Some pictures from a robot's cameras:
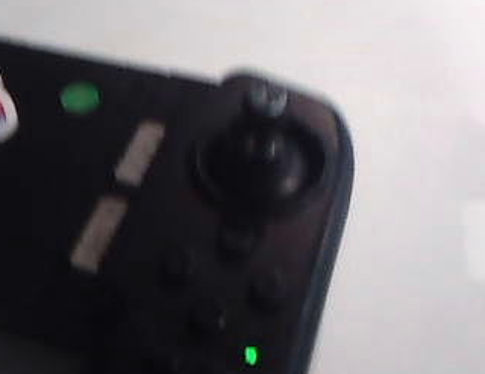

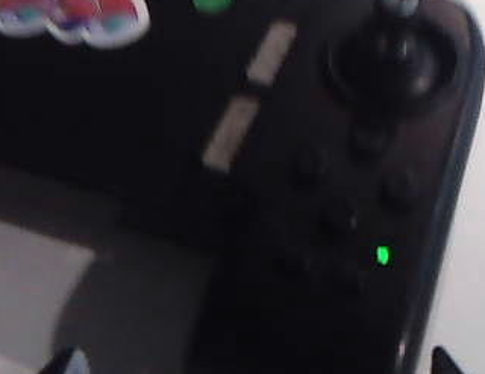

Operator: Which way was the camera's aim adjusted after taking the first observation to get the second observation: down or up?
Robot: Down
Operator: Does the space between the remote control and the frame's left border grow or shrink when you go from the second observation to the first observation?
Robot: Shrink
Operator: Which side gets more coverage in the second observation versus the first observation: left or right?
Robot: Left
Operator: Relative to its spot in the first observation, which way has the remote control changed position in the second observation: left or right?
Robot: Right
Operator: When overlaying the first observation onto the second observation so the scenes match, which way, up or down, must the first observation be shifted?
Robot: Up
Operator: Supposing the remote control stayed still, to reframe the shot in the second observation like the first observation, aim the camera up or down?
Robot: Up
